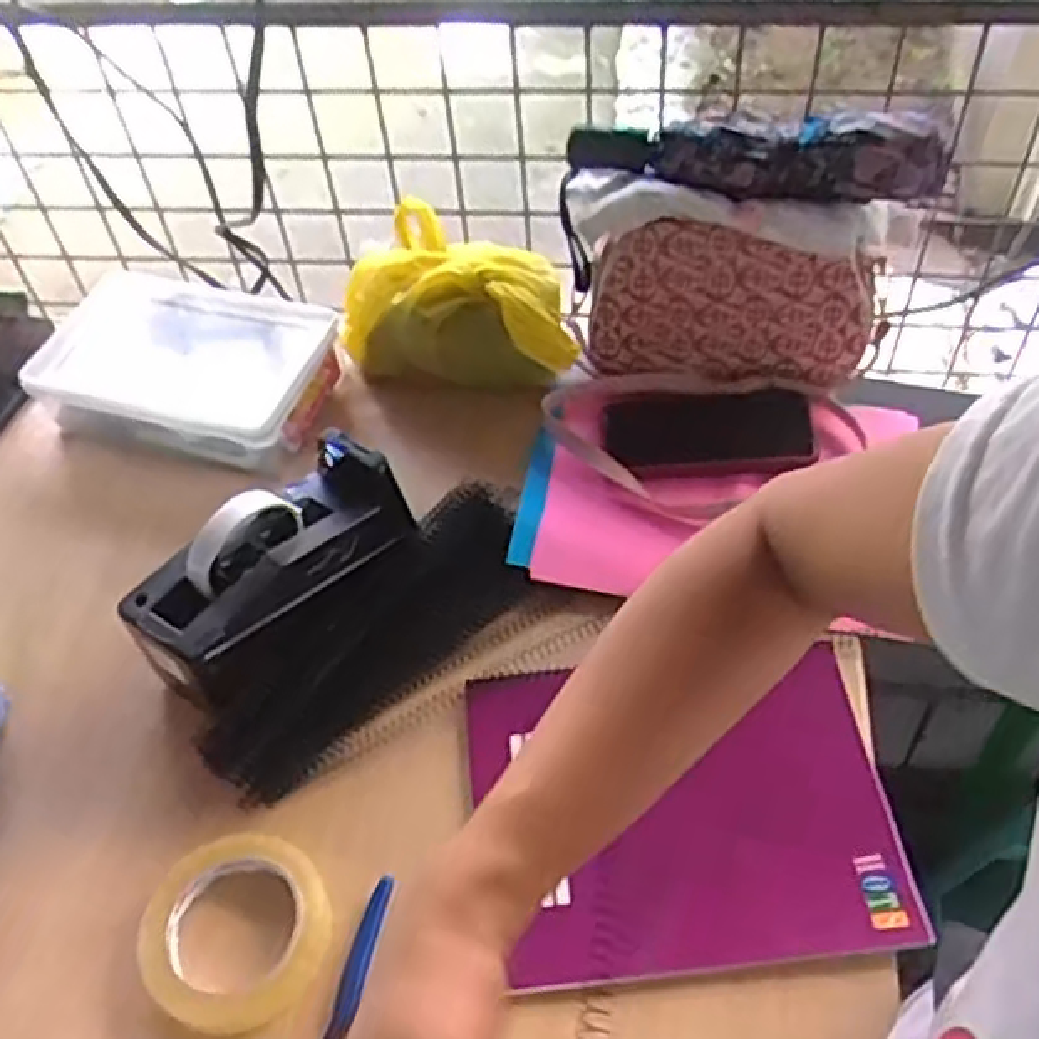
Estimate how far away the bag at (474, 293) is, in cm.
82.0
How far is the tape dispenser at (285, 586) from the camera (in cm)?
68.4
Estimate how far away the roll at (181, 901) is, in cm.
58.1
